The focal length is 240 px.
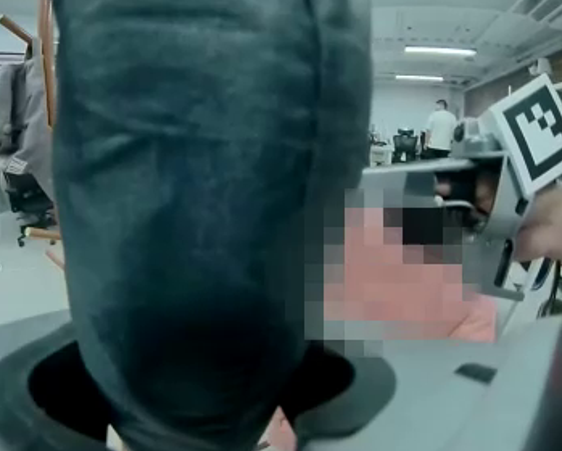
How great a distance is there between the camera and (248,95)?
4.8 cm

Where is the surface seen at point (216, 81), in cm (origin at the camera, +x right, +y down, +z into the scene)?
(-1.2, -3.1, 4.5)

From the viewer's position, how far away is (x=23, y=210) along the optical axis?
4.348 ft

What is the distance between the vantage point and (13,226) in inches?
56.51

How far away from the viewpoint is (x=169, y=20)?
0.04m

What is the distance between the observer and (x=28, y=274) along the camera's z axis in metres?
1.09

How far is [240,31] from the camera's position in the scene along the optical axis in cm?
4.3

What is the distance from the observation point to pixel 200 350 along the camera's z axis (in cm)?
6.9

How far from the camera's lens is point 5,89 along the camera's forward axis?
16.5 cm

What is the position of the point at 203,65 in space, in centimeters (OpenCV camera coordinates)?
(-1.4, -3.4, 4.3)
